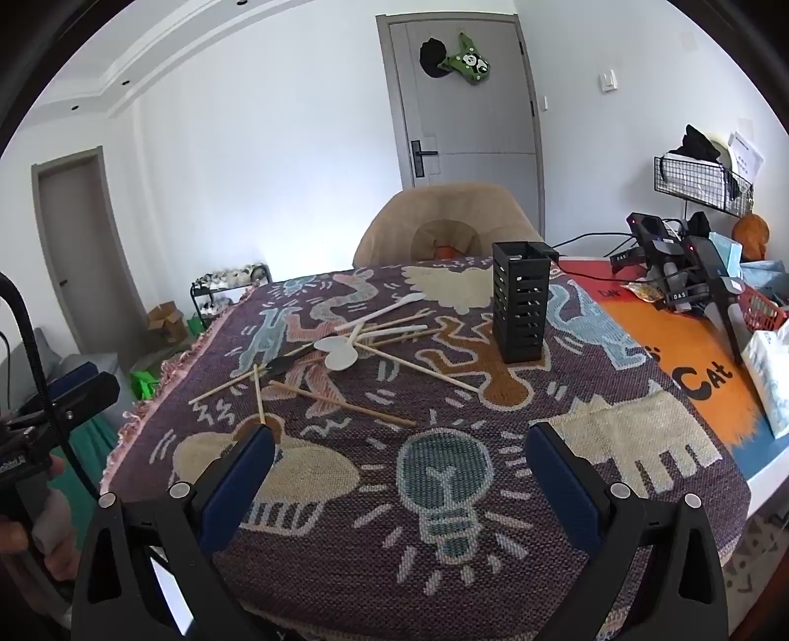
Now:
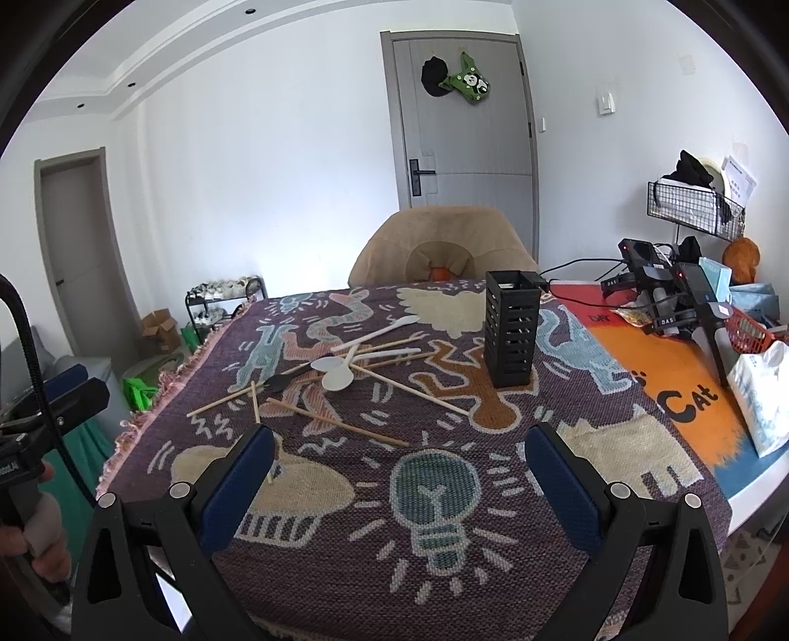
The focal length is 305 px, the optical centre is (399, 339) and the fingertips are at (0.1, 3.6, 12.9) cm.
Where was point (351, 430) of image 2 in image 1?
[356, 410]
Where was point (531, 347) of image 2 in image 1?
[541, 321]
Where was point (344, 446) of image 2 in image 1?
[349, 427]
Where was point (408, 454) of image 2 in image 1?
[415, 434]
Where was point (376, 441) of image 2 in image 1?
[381, 421]
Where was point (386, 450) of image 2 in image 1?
[393, 430]
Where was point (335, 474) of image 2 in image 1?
[339, 457]
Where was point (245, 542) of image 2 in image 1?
[246, 531]
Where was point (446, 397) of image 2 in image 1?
[454, 374]
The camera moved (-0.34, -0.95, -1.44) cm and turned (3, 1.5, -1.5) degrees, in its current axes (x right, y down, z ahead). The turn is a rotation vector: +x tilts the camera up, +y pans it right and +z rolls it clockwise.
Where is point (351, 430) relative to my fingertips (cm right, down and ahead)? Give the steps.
In image 1: (356, 410)
Lens distortion: small
With the camera's turn undone = (356, 410) rotated by (-3, -1.5, 1.5) degrees = (345, 426)
Disparity in x = 345 − 351 = -6 px, too small to triangulate
Estimated depth ≈ 30.5 cm
Right of the camera ≈ -5.0 cm
Down from the camera ≈ 9.5 cm
From the fingertips = (right, down, depth) − fingertips = (-5.0, 9.5, 30.5) − (0.1, 3.6, 12.9) = (-5.1, 5.9, 17.6) cm
Between the fingers? no
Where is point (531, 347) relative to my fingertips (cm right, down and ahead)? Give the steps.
In image 1: (541, 321)
Lens distortion: small
With the camera's turn undone = (541, 321) rotated by (-3, -1.5, 1.5) degrees = (531, 341)
Disparity in y = 341 − 347 = -6 px, too small to triangulate
Estimated depth ≈ 32.0 cm
Right of the camera ≈ 14.8 cm
Down from the camera ≈ 0.9 cm
From the fingertips = (right, down, depth) − fingertips = (14.8, 0.9, 32.0) − (0.1, 3.6, 12.9) = (14.7, -2.7, 19.1) cm
Between the fingers? no
